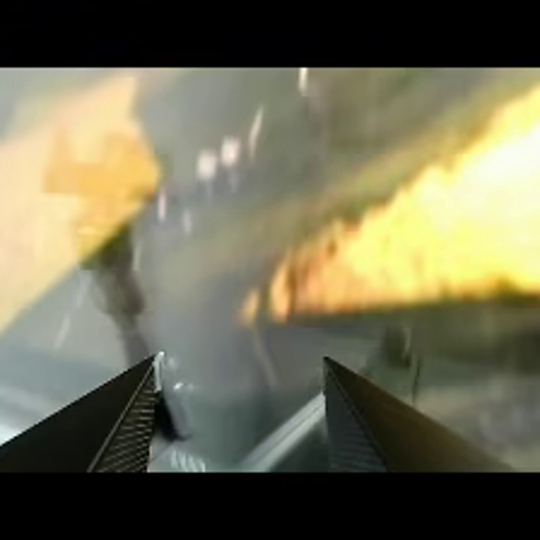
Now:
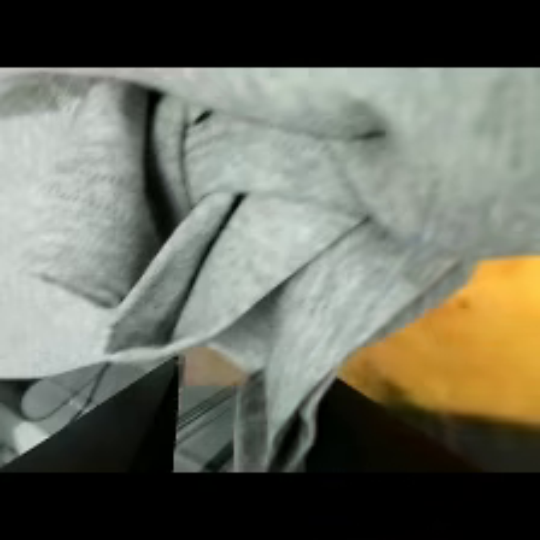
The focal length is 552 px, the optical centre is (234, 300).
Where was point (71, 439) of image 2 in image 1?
on the gripper
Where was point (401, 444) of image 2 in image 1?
on the gripper
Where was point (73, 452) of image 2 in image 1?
on the gripper
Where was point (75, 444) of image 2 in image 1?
on the gripper
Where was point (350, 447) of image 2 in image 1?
on the gripper
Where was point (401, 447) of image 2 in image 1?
on the gripper
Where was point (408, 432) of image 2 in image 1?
on the gripper
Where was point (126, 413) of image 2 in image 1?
on the gripper
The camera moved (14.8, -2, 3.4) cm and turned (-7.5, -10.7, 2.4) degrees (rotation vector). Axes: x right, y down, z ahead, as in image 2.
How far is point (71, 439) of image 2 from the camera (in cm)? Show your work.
In image 1: it moves with the camera, so can't triangulate
Estimated depth ~ 13.3 cm
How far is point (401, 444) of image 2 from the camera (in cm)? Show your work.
In image 1: it moves with the camera, so can't triangulate
Estimated depth ~ 13.3 cm
